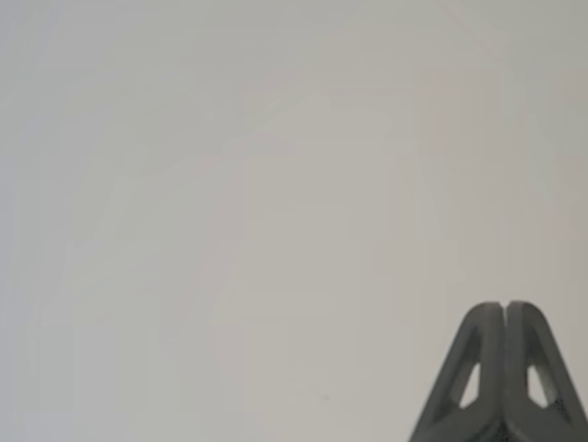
- depth to the point at (32, 422): 79.4 centimeters
- depth to the point at (87, 44): 59.1 centimeters
- depth to the point at (140, 337): 72.4 centimeters
- depth to the point at (28, 426): 79.8 centimeters
